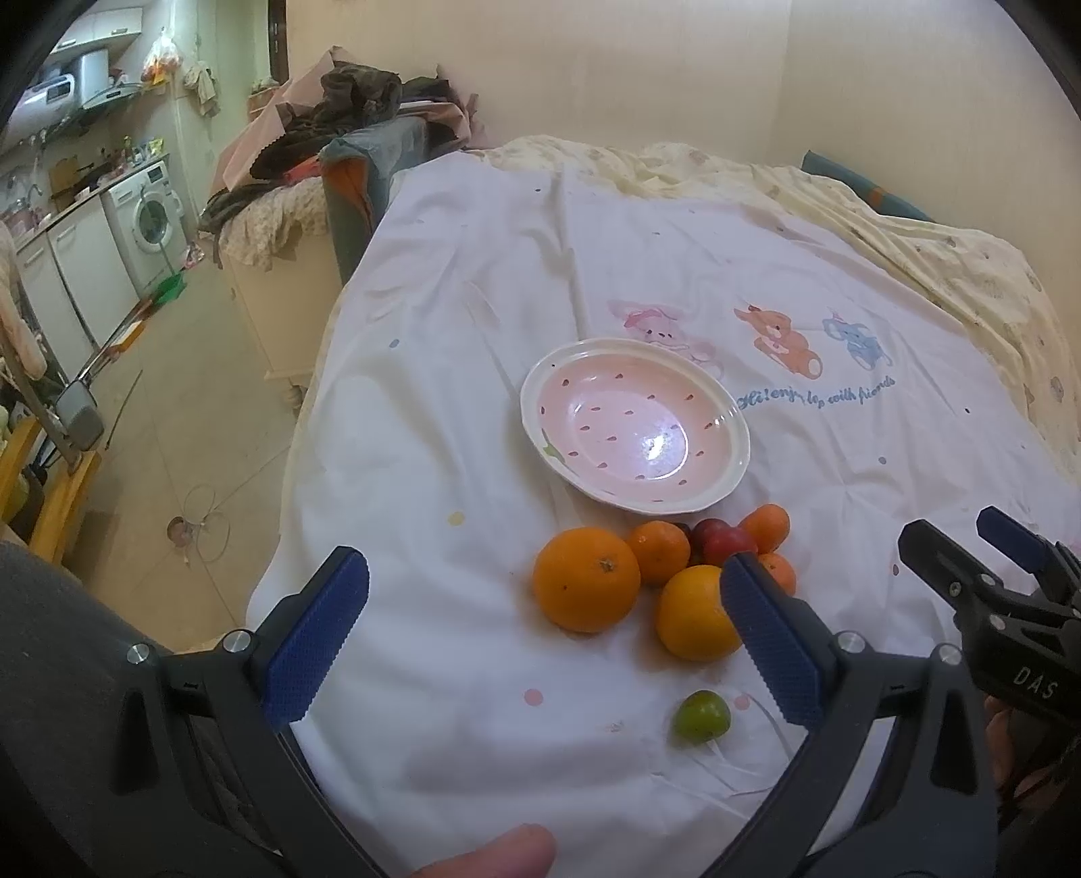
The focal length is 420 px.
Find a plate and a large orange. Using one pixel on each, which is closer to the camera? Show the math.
Plate: pixel (640, 428), depth ≈ 36.2 cm
Large orange: pixel (587, 580), depth ≈ 21.5 cm
Compare the depths: 21.5 < 36.2
Closer to the camera: large orange
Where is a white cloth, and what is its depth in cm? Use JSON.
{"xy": [486, 266], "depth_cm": 50.7}
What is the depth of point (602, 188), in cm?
79.4
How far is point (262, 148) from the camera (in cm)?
49.0
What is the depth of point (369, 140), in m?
0.400
